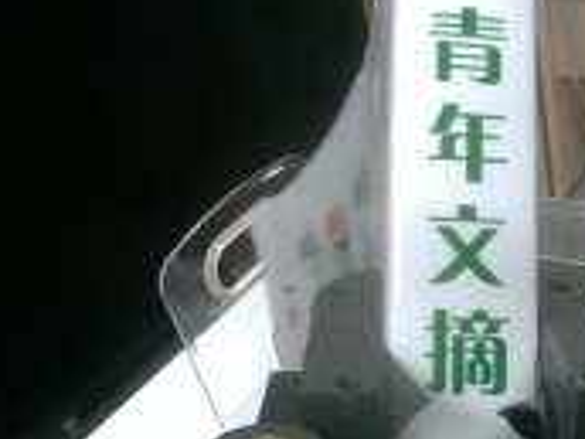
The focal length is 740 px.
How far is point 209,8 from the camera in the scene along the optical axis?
1.535 m

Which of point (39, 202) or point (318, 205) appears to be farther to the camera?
point (39, 202)

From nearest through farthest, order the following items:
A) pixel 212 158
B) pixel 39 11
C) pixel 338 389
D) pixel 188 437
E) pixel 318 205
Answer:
pixel 338 389 → pixel 318 205 → pixel 188 437 → pixel 39 11 → pixel 212 158

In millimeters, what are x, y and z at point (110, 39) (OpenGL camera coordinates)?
(-317, 317, -1383)

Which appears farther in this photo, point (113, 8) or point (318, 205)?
point (113, 8)

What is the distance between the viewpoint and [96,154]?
139.9cm

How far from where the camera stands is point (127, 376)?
5.057 feet

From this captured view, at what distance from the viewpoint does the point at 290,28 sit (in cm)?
148.6

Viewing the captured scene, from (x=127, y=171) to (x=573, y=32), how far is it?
971mm

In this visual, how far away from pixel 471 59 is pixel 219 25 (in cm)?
151.1

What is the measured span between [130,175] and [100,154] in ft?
0.260

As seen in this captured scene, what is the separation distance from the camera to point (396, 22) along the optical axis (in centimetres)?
9.4

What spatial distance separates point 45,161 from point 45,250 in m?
0.154

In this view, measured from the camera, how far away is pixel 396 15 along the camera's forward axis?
9.5 centimetres

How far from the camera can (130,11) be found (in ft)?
4.617

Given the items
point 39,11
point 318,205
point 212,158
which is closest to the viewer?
point 318,205

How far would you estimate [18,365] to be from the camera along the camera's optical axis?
1342 millimetres

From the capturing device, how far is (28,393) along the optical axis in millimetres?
1366

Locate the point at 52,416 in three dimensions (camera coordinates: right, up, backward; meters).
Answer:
(-0.445, -0.371, -1.412)

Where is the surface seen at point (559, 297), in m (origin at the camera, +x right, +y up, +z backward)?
(0.036, -0.010, -0.095)

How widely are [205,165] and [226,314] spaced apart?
3.840ft

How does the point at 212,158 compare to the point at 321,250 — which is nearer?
the point at 321,250

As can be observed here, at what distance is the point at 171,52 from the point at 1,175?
41.2 cm
